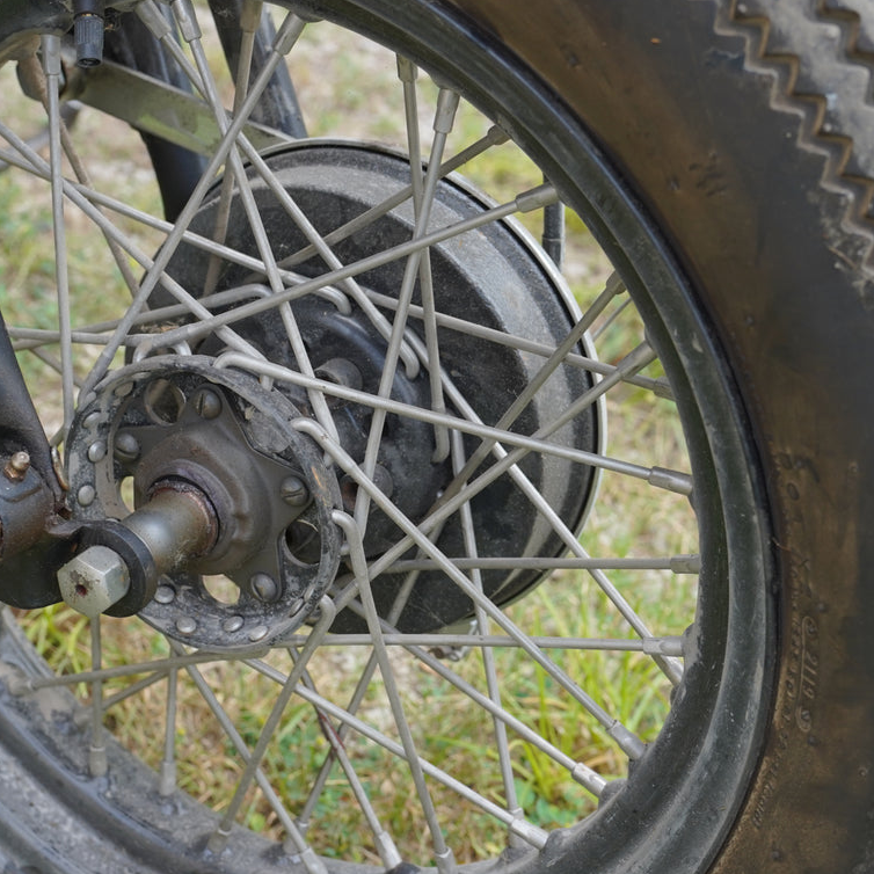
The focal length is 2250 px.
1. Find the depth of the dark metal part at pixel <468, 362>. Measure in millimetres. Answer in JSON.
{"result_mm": 947}
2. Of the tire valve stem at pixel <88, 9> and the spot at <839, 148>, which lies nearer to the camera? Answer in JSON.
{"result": "spot at <839, 148>"}
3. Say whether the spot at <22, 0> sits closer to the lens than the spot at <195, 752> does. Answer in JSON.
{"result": true}
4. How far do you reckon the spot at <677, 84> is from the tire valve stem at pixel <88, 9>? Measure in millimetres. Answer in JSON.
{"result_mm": 248}
